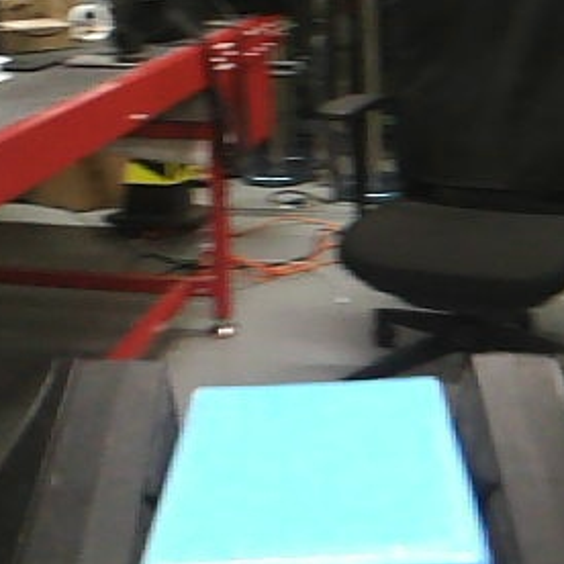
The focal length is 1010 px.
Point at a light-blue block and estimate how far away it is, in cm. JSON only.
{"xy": [319, 548], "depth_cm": 8.2}
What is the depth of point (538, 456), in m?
0.093
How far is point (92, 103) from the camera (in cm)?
176.9
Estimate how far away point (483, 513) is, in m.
0.090
